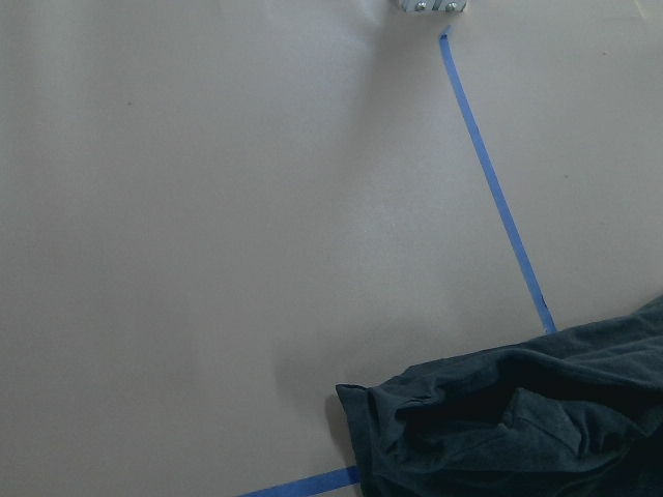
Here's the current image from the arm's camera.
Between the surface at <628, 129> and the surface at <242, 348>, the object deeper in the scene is the surface at <628, 129>.
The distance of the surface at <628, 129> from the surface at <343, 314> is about 0.343 meters.
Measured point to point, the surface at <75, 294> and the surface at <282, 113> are 0.202 meters apart.
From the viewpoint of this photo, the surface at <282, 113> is 0.387 meters away.
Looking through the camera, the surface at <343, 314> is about 0.334 meters away.
